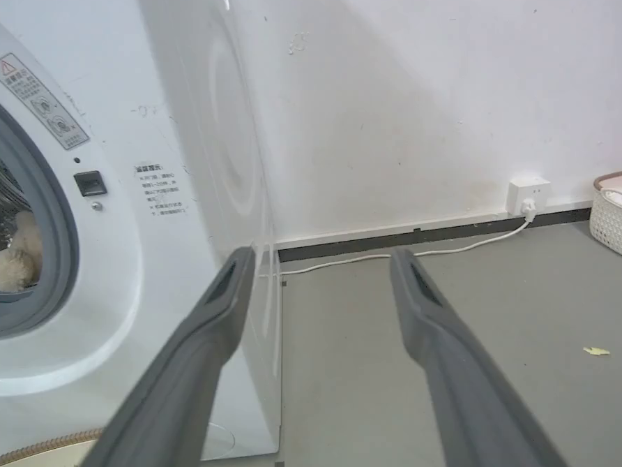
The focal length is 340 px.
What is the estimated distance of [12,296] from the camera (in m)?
0.45

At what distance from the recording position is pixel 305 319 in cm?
80.9

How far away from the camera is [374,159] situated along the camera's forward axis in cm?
86.8

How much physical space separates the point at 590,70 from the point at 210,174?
94.2 cm

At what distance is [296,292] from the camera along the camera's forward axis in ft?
2.95

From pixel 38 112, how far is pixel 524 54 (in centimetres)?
91.7

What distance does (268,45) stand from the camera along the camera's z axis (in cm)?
74.2

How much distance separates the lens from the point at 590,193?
949 mm

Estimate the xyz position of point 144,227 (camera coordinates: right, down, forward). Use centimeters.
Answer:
(-15.2, -0.6, 31.1)

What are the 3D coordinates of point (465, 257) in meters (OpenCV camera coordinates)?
(0.418, 0.066, 0.919)

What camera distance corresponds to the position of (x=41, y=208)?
1.028 feet

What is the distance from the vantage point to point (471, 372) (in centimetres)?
6.8

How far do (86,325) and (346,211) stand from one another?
67.4 cm

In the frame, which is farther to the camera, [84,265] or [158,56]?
[84,265]

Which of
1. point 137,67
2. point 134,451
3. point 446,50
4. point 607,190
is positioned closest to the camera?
point 134,451

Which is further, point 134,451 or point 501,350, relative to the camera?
point 501,350

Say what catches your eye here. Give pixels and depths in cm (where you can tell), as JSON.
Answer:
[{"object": "white wall", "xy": [425, 94], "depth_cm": 79.9}, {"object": "yellow scrap", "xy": [597, 350], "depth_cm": 63.1}, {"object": "washing machine", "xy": [146, 129], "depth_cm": 26.9}, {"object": "socket", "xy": [529, 194], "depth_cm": 92.5}, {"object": "white cable", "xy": [425, 253]}]

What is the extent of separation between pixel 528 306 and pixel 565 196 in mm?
415
